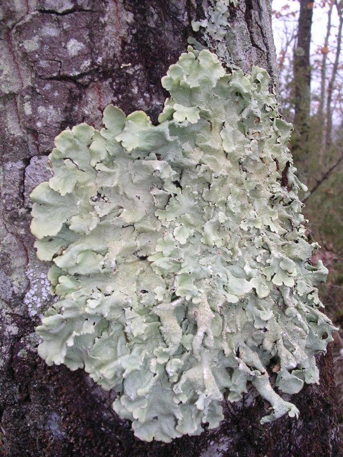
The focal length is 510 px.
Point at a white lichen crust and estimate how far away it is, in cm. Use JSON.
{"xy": [183, 253], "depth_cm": 26.8}
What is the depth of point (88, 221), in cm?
26.3
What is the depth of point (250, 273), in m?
0.274
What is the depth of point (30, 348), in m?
0.272
